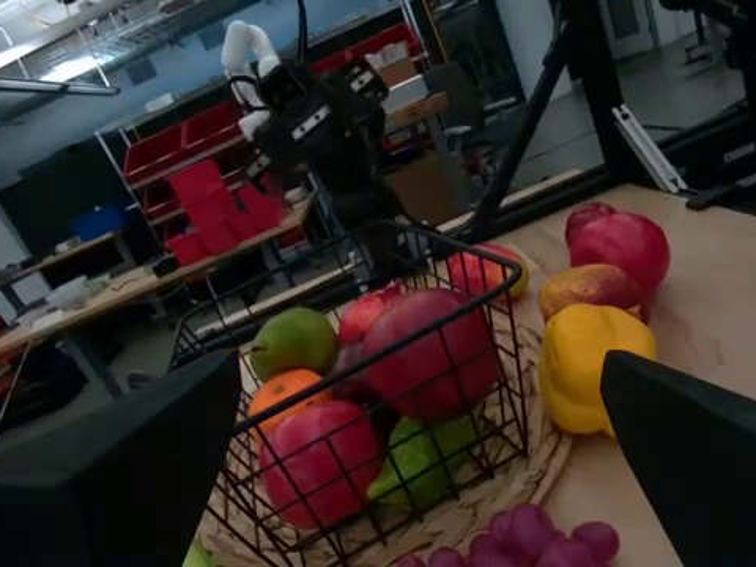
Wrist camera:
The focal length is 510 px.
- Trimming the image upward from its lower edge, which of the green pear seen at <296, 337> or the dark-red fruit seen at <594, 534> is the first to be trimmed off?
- The dark-red fruit
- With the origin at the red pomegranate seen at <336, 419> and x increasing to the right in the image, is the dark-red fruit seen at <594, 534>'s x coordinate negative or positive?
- Positive
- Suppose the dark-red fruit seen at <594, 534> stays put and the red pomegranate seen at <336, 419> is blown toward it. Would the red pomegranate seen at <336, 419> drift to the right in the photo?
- Yes
